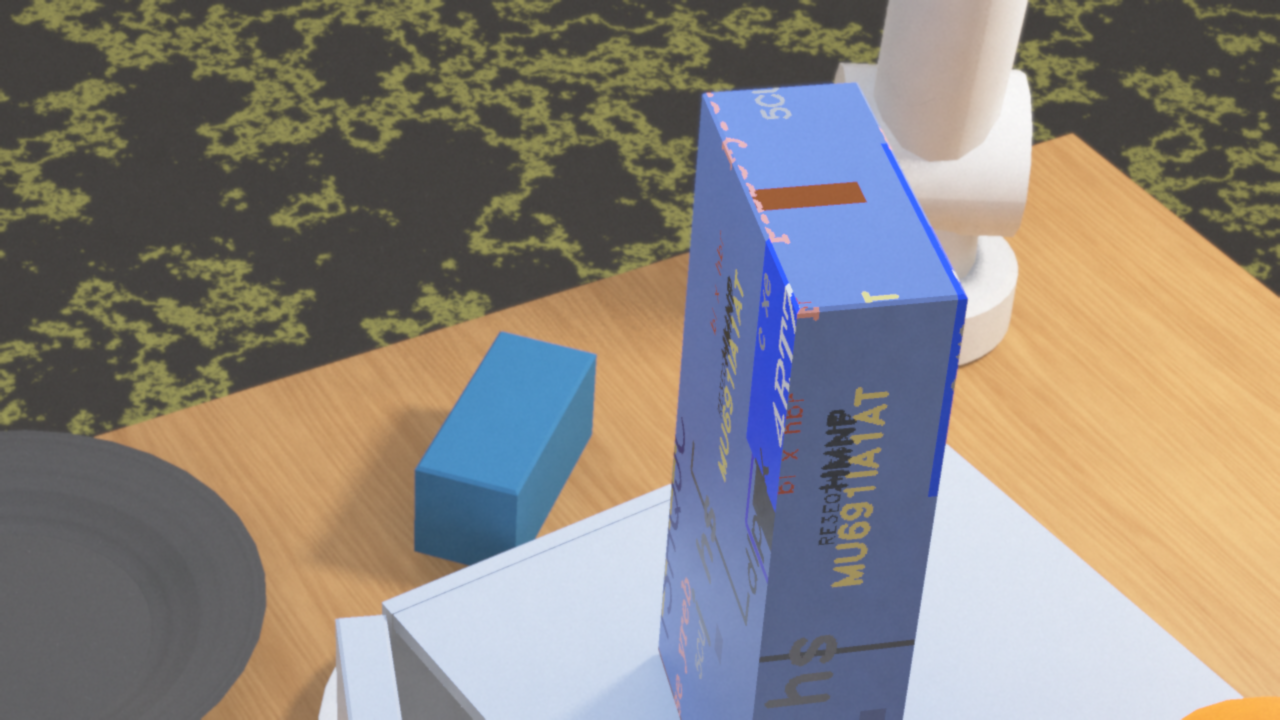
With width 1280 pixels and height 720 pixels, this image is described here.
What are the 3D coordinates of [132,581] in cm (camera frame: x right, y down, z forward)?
(-20.8, 9.1, 116.0)

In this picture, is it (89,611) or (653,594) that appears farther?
(89,611)

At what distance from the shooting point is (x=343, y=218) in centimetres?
266.5

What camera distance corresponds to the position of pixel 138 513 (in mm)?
1181

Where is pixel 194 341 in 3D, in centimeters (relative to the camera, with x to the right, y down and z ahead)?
(-39.5, -1.6, 250.3)

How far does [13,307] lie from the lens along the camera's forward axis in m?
2.528

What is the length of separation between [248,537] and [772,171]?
1.842 feet

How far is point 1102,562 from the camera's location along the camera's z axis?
1209mm

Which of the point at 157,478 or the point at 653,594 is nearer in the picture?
the point at 653,594

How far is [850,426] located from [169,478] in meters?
0.614

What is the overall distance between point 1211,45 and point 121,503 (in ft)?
6.681

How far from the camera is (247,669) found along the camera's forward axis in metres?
1.129

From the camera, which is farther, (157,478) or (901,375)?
(157,478)

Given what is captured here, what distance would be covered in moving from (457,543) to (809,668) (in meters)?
0.521

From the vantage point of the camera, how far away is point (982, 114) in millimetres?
1233

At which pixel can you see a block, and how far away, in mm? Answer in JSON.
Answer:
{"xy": [504, 450], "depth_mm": 1171}

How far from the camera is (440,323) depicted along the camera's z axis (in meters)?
2.544

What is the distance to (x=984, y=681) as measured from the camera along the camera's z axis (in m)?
0.777
